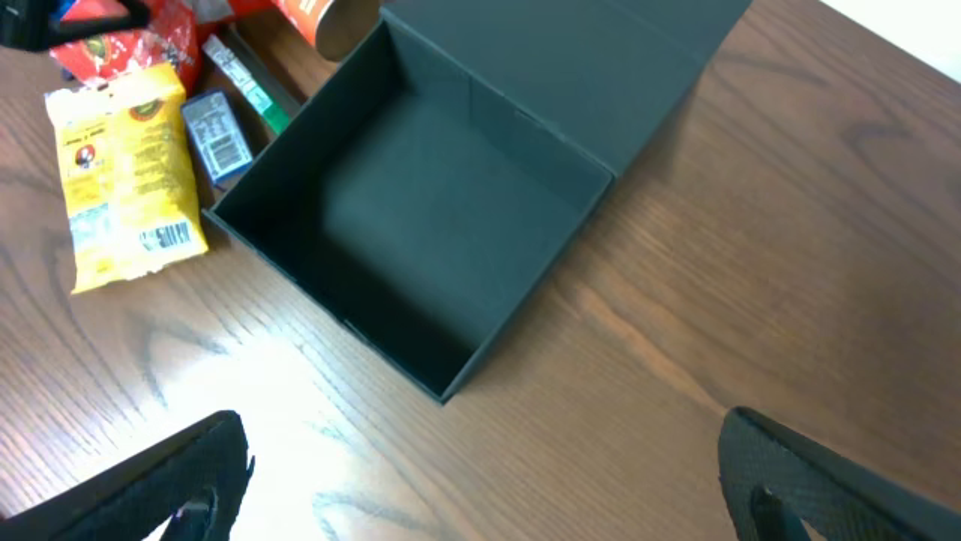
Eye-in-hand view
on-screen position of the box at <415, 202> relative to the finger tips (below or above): Above.
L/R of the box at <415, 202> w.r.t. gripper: Left.
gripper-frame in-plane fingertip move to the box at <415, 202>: Left by 5.0cm, down by 4.3cm.
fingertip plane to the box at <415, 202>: 30.5cm.
